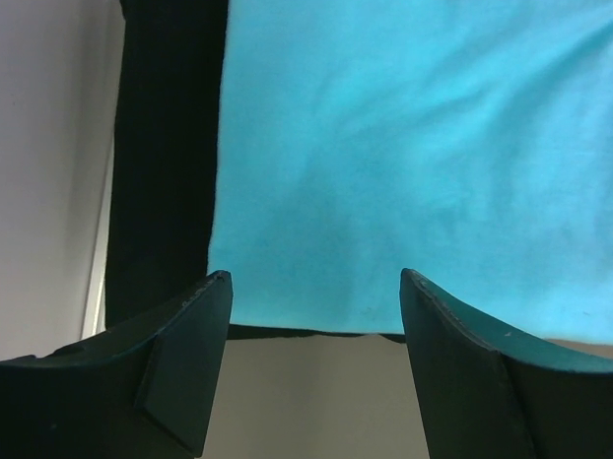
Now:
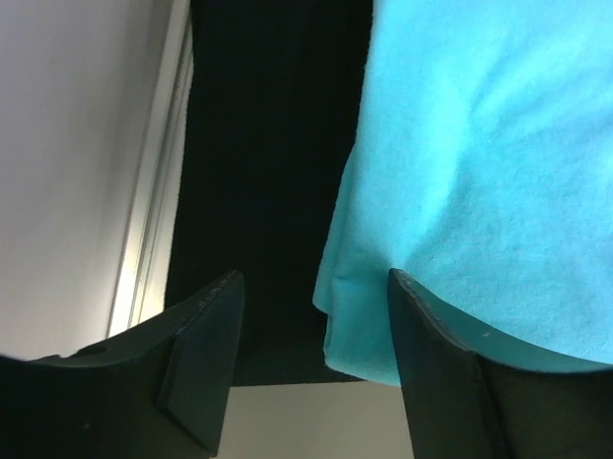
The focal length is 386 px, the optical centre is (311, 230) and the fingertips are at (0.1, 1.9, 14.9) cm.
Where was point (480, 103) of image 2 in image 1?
[318, 110]
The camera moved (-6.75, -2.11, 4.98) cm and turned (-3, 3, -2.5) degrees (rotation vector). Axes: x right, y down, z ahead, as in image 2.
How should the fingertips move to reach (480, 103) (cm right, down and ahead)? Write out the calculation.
Match in image 1: (318, 110)
Lens distortion: small
Corrected for the turn = (318, 110) rotated by (3, -3, 2.5) degrees = (303, 87)
Disparity in x = 303 - 480 = -177 px
Pixels from centre = 303 - 311 = -8 px
Depth = (focal length × move right - pixels from centre × move ahead) / disparity = (386 × (-6.75) - (-8) × 4.98) / (-177) = (-2605.5 - (-39.84)) / (-177) = -2565.66 / (-177) = 14.5 cm
Right of the camera = (x - centre x) × depth / focal length = (480 - 311) × 14.5 / 386 = 6.3 cm
Down from the camera = (y - centre y) × depth / focal length = (103 - 230) × 14.5 / 386 = -4.8 cm
Offset = (right, down, depth) - fingertips = (6.3, -4.8, 14.5) - (0.1, 1.9, 14.9) = (6.2, -6.7, -0.4) cm
Between the fingers? no
